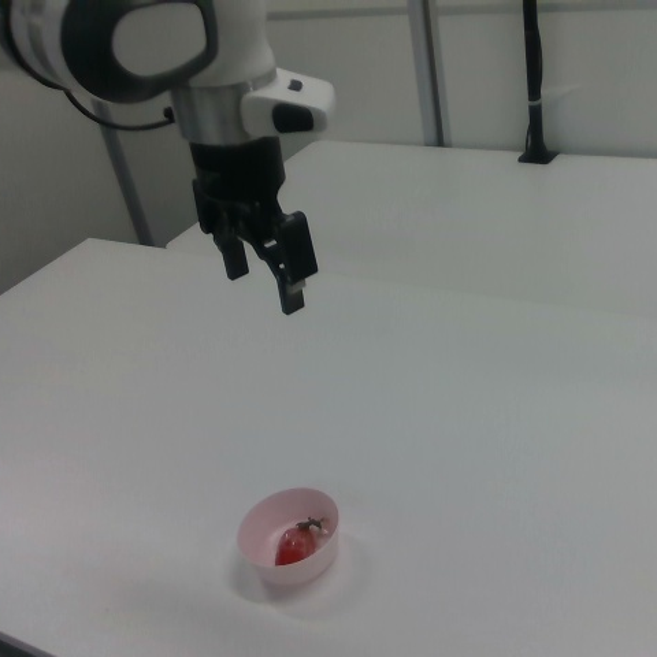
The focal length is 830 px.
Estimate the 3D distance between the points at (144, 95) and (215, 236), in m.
0.220
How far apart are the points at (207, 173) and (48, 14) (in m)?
0.178
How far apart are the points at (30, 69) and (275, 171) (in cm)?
20.0
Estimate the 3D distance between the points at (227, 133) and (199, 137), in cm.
2.5
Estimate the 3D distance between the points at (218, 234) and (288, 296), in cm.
9.4
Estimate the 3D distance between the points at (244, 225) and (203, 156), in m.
0.071
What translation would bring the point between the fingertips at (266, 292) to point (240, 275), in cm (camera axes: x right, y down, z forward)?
-3.1, -1.7, 2.6
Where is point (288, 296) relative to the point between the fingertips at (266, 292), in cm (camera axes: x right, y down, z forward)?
2.8, 0.6, -4.6
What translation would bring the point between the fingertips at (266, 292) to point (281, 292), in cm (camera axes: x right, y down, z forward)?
2.3, 0.2, -4.9
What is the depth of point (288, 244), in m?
0.705
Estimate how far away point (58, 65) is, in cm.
56.3
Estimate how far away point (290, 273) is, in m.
0.719
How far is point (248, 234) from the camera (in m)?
0.733
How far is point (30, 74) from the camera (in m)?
0.625
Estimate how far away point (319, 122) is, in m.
0.668
